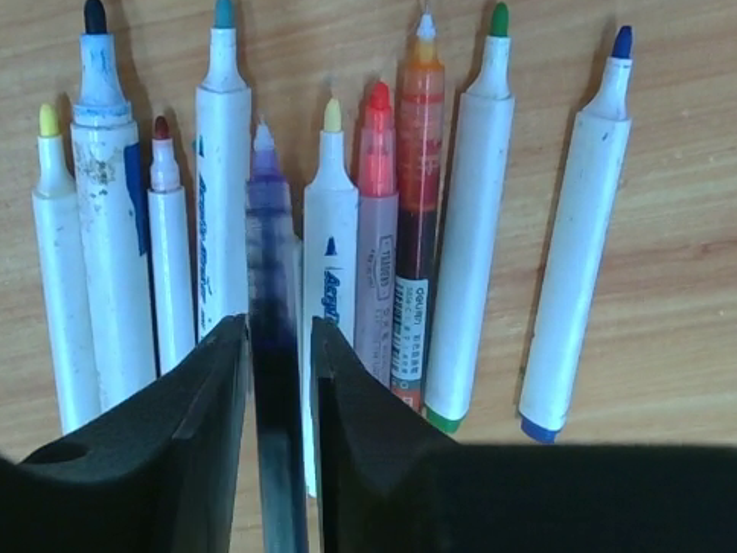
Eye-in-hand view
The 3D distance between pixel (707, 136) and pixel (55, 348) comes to 17.6 cm.
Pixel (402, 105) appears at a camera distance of 15.3 cm.
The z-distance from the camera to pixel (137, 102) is 14.9 cm.
